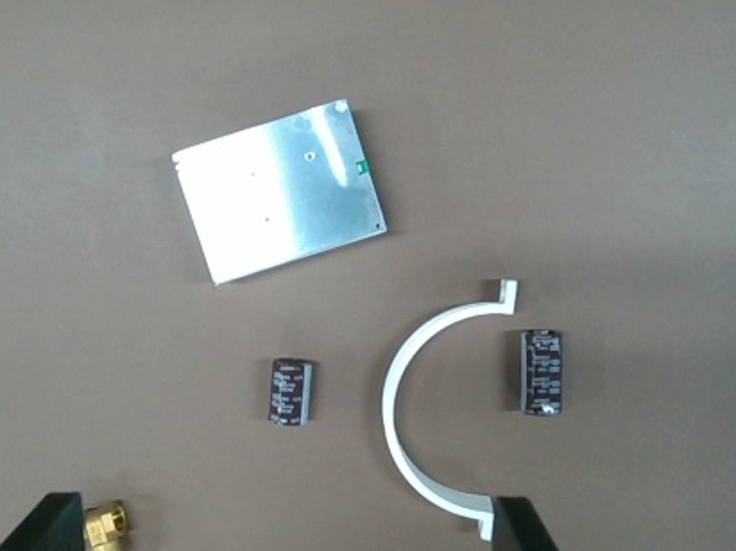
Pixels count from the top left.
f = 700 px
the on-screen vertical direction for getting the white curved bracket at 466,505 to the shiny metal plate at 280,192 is up
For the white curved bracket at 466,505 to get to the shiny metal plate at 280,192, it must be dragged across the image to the left.
